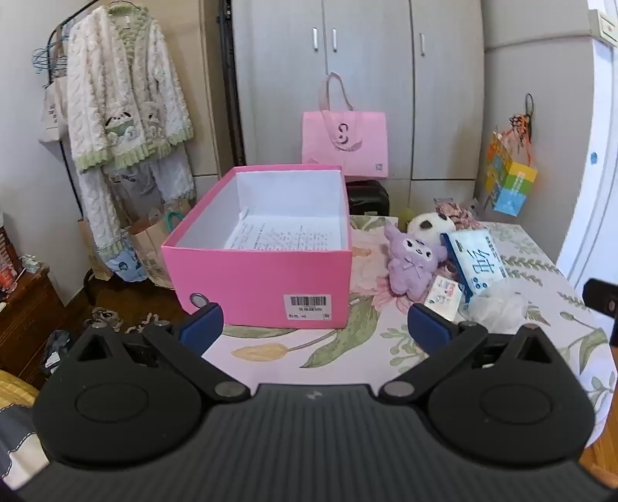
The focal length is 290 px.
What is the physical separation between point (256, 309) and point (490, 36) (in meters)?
1.395

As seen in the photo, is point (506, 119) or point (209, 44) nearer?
point (506, 119)

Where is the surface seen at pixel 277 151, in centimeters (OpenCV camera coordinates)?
(-14.2, -35.3, 114.1)

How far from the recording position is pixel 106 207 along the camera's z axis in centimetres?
82.7

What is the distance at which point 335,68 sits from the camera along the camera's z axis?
971 millimetres

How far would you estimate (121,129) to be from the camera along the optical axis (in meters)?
0.776

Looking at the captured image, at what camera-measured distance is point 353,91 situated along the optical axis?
3.338 feet

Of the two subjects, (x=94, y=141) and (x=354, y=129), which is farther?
(x=354, y=129)

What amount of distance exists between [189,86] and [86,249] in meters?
0.991

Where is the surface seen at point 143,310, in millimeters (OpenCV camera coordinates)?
(-848, 365, 1240)

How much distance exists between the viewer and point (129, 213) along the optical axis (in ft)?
4.588

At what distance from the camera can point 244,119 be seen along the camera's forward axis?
3.515 feet

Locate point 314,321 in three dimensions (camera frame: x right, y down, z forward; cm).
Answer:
(0.2, 9.3, 31.6)

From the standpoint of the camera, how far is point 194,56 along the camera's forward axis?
100.4 cm

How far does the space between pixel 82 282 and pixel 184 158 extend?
36.18 inches

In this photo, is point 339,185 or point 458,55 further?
point 458,55

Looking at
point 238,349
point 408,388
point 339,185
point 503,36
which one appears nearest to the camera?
point 408,388

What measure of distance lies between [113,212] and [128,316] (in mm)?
616

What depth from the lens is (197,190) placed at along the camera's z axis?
133.2 cm

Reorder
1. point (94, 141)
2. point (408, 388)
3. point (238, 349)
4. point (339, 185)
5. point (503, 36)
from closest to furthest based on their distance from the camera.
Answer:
point (408, 388), point (238, 349), point (339, 185), point (94, 141), point (503, 36)

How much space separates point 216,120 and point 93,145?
639 mm

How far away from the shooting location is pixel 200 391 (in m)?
0.060

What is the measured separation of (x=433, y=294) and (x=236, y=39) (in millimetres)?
1111
